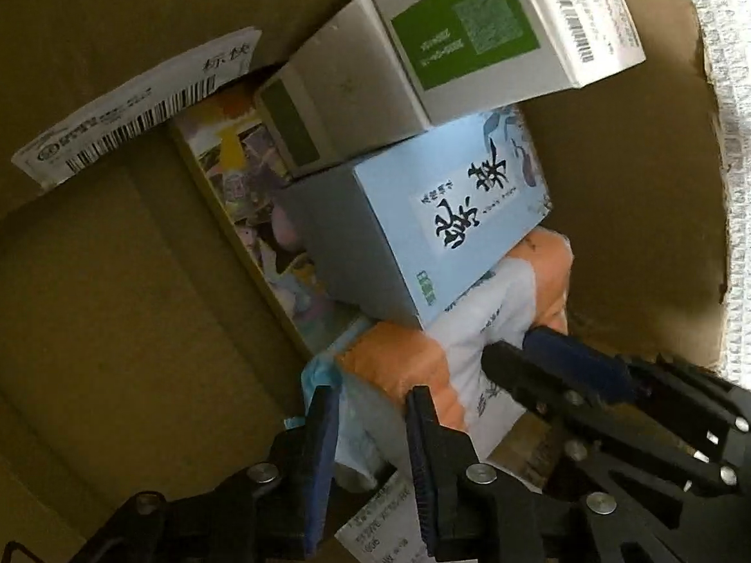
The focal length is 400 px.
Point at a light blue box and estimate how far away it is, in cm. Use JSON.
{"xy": [439, 217], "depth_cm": 15.0}
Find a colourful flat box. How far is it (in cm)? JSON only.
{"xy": [253, 210], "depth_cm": 17.7}
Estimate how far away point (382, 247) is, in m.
0.14
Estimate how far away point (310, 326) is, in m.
0.20
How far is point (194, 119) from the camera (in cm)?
15.3
